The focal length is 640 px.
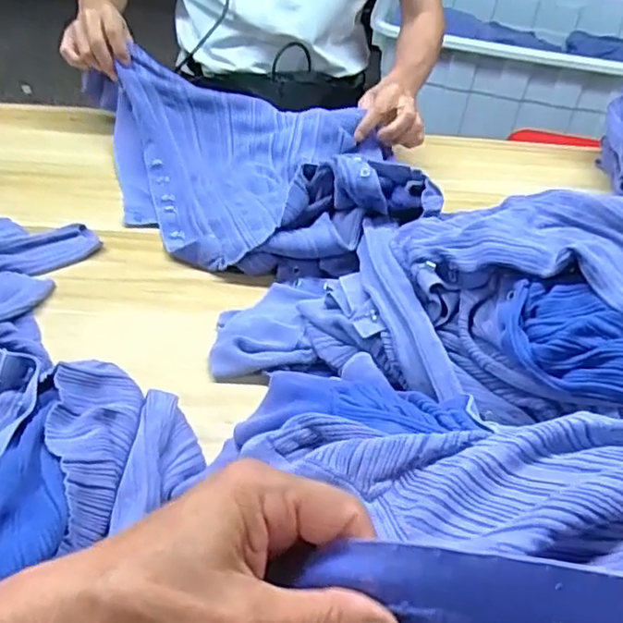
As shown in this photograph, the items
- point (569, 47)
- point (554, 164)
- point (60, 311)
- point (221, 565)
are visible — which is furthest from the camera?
point (569, 47)

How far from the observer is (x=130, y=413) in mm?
503

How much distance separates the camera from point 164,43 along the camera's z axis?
1.132 metres

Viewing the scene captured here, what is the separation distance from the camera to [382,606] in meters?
0.224

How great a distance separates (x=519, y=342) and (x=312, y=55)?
2.296ft

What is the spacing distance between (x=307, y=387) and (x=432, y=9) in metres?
0.806

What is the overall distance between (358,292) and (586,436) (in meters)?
0.318

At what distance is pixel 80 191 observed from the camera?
792 millimetres

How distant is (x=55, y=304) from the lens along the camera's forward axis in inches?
25.43

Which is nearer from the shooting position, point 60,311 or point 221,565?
point 221,565

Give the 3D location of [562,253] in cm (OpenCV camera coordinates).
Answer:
(21.2, -4.9, 53.9)

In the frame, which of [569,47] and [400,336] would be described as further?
[569,47]

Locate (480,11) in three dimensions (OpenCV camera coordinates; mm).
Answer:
(572, -1018, 2163)

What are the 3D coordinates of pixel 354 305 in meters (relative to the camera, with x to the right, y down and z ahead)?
(0.040, -0.006, 0.591)

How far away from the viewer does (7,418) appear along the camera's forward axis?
0.482m

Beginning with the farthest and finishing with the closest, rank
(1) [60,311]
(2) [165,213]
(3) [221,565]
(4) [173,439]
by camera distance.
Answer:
(2) [165,213] > (1) [60,311] > (4) [173,439] > (3) [221,565]

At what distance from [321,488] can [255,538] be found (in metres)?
0.031

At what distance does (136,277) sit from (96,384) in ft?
0.640

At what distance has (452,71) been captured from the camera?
1.734 m

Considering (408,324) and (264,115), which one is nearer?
(408,324)

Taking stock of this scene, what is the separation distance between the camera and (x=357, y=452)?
0.329 m

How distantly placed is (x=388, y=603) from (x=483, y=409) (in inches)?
13.09

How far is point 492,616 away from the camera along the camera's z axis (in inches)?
8.94
